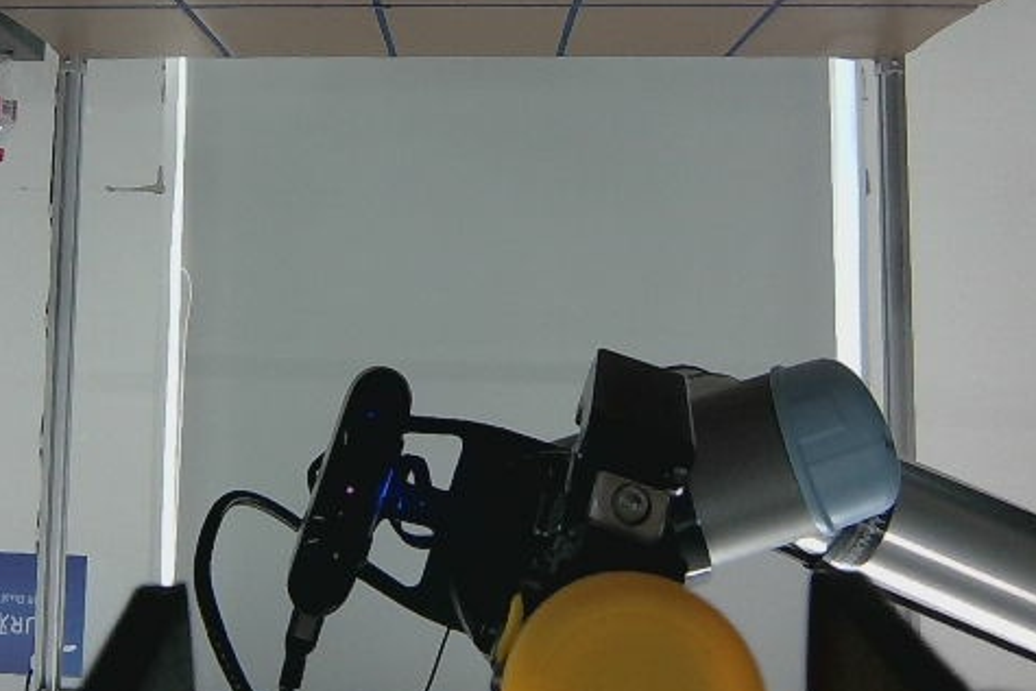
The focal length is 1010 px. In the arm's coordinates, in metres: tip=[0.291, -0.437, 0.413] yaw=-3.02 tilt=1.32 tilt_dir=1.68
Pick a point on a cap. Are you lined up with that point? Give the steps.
Cap: pixel (633, 665)
Going straight down, the gripper lands: above the image
Error right in the image ≈ 0.027 m
Error up in the image ≈ -0.024 m
Image right, in the arm's axes = (cos(yaw), sin(yaw)) = (cos(-3.02), sin(-3.02)) = (-0.993, -0.121)
Image up, in the arm's axes = (-sin(yaw), cos(yaw)) = (0.121, -0.993)
Move = error right × image right + error up × image up = 0.027 × (-0.993, -0.121) + (-0.024) × (0.121, -0.993) = (-0.030, 0.021) m
Target = tip + move = (0.291, -0.437) + (-0.030, 0.021) = (0.261, -0.416) m
Distance to move = √((-0.030)² + 0.021²) = 0.037 m
Lined up (within 0.02 m)? 0.037 ≥ 0.02, so no
